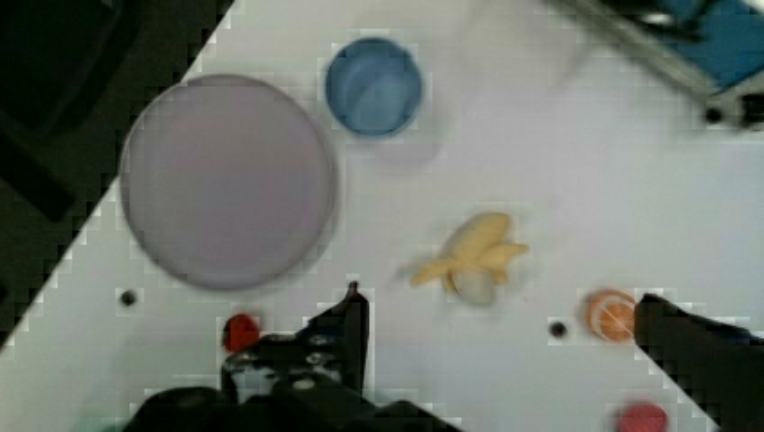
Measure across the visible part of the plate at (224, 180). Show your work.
Real span ≈ 22.7 cm
Opposite edges: (135, 238), (318, 126)
Span in pixels = √((318 - 135)² + (238 - 126)²) = 215 px
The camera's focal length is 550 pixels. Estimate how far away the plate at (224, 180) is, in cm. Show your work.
Depth = focal length × real span / span in pixels = 550 × 22.7 / 215 = 58.1 cm
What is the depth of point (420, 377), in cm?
63.1
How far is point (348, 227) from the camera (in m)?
0.62
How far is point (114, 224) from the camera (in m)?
0.61
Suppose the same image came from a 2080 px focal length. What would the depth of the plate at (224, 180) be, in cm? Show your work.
Depth = focal length × real span / span in pixels = 2080 × 22.7 / 215 = 219.6 cm
